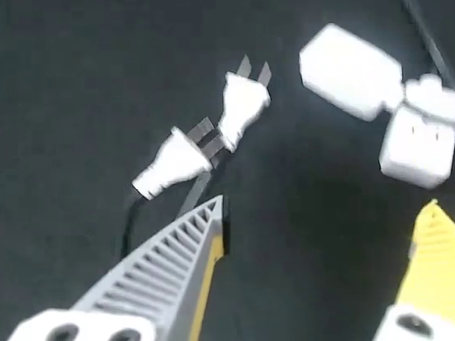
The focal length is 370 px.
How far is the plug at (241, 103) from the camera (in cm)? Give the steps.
True size ≈ 2.3 cm
Opposite edges: (224, 101), (263, 107)
Size in the image = √((263 - 224)² + (107 - 101)²) = 39 px
Depth = focal length · true size / size in the image = 370 · 2.3 / 39 = 21.8 cm
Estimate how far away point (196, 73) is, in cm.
22.4
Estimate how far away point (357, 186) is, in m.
0.204
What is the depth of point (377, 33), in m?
0.228
